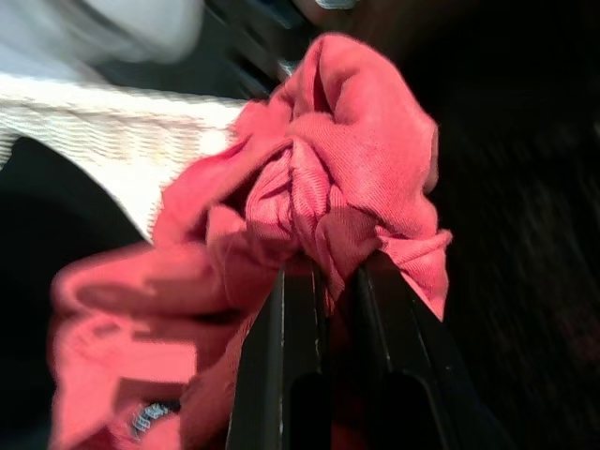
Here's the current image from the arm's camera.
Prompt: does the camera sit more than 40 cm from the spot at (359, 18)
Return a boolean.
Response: False

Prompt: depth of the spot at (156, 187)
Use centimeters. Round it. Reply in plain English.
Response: Along the camera's viewing axis, the spot at (156, 187) is 27 cm out.

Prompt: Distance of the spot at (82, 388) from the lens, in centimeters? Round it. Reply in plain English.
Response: The distance between the lens and the spot at (82, 388) is 16 cm.

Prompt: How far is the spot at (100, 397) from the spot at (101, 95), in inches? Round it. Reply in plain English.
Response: Measured in 3D, the distance from the spot at (100, 397) to the spot at (101, 95) is 6 in.

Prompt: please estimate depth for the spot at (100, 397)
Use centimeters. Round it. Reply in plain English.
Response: Seen from the camera, the spot at (100, 397) lies at a depth of 16 cm.

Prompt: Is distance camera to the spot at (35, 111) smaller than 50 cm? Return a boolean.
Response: True

